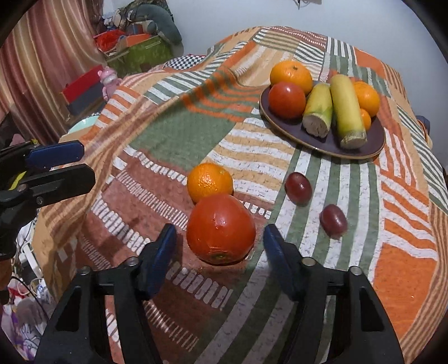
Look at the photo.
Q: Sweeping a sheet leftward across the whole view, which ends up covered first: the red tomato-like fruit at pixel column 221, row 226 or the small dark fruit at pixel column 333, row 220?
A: the small dark fruit
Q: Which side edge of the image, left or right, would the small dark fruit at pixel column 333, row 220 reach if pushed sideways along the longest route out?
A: left
